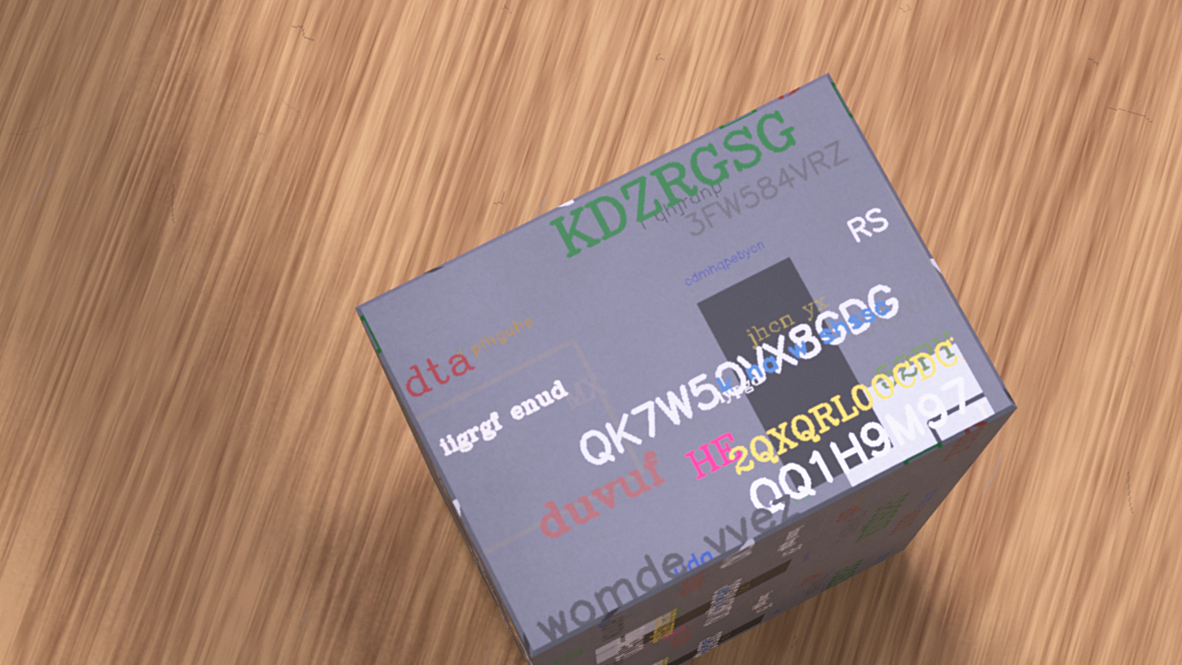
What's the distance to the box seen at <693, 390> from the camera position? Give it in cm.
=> 41 cm
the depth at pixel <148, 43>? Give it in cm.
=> 60 cm
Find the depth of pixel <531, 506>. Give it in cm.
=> 40 cm
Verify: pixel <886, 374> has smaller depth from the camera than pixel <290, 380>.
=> yes
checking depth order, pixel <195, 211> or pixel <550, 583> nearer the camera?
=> pixel <550, 583>
